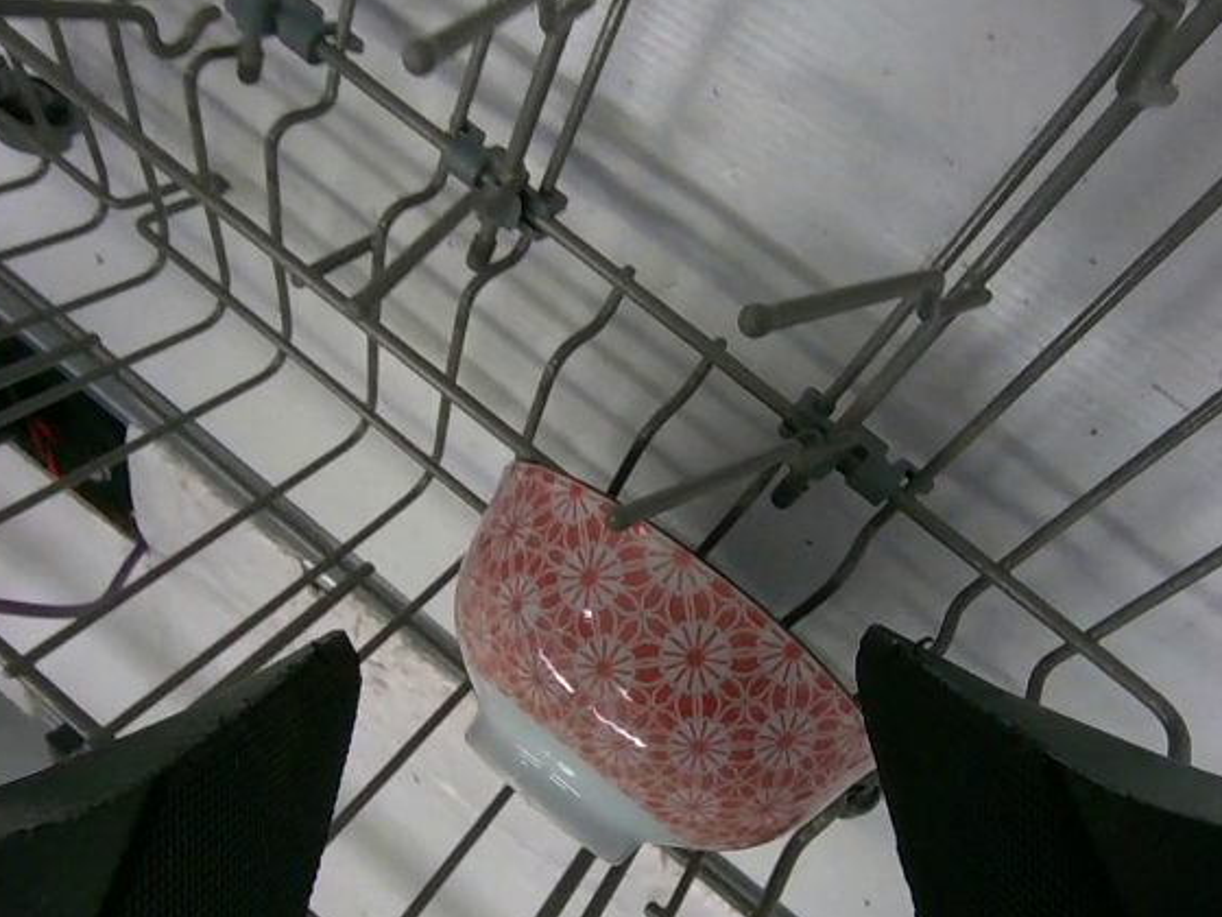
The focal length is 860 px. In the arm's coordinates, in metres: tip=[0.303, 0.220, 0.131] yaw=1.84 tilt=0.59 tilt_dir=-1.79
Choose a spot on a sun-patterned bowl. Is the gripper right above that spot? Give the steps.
Sun-patterned bowl: pixel (651, 708)
Going straight down, the gripper lands at: (794, 417)
Error right in the image ~ 0.004 m
Error up in the image ~ -0.027 m
Image right, in the arm's axes = (cos(yaw), sin(yaw)) = (cos(1.84), sin(1.84)) = (-0.266, 0.964)
Image up, in the arm's axes = (-sin(yaw), cos(yaw)) = (-0.964, -0.266)
Move = error right * image right + error up * image up = 0.004 * (-0.266, 0.964) + (-0.027) * (-0.964, -0.266) = (0.025, 0.011) m
New position = tip + move = (0.303, 0.220) + (0.025, 0.011) = (0.328, 0.231) m
Length of the move = sqrt(0.025**2 + 0.011**2) = 0.027 m
Lined up (within 0.02 m)? 0.027 >= 0.02, so no
